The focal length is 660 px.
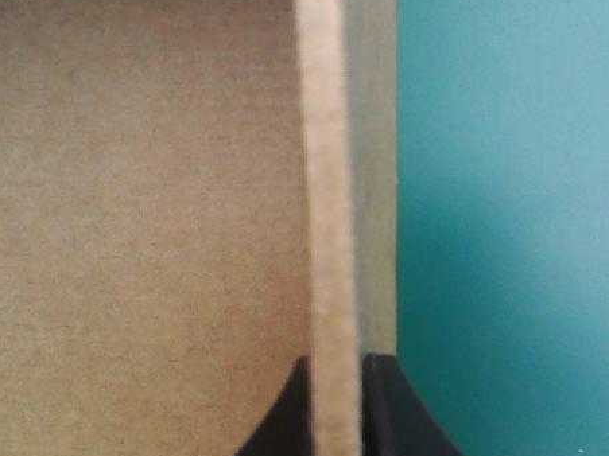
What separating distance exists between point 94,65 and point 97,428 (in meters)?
0.108

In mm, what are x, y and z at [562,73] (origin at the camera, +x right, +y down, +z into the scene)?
(118, -71, 301)

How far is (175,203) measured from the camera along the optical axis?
0.620ft

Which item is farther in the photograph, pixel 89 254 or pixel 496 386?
pixel 496 386

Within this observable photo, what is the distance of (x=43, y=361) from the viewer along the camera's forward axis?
0.206 metres

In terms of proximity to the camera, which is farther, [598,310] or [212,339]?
[598,310]

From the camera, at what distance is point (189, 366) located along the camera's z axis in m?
0.197

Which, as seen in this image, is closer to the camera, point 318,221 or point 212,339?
point 318,221

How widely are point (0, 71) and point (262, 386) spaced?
0.115 meters

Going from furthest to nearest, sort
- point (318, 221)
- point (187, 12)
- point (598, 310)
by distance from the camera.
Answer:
point (598, 310)
point (187, 12)
point (318, 221)

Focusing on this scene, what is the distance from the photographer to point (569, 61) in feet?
0.988

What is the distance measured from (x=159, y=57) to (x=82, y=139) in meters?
0.032

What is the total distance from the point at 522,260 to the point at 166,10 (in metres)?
0.191

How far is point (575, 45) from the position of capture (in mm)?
301

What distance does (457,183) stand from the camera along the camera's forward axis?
311mm

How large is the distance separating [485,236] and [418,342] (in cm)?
5.8

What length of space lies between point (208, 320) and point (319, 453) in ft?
0.371

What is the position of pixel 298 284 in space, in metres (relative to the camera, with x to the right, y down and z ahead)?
(-0.002, 0.016, 0.186)

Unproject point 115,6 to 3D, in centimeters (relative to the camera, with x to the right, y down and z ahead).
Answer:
(-5.1, -6.0, 18.3)

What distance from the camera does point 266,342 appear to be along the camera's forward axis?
0.191 meters

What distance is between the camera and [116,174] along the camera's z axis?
0.626ft

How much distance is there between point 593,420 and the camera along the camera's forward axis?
0.274 m

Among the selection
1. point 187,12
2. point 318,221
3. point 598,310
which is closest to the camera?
point 318,221
